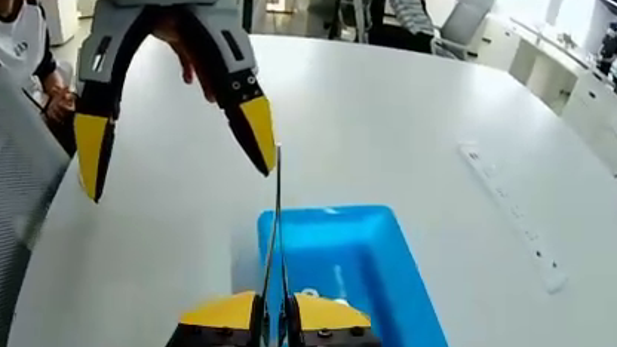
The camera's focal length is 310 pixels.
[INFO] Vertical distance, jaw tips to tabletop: 12.3 cm
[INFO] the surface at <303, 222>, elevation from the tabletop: 4.2 cm
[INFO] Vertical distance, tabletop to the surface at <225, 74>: 16.4 cm
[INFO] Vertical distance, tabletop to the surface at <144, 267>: 0.0 cm
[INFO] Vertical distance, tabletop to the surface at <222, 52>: 17.5 cm
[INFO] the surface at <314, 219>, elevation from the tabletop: 4.5 cm
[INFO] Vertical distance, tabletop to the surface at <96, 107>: 15.9 cm
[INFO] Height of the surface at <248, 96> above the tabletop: 15.3 cm
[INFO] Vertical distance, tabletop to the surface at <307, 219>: 4.5 cm
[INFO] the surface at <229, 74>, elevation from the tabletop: 16.4 cm
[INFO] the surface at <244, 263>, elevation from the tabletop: 0.0 cm
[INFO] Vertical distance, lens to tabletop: 24.9 cm
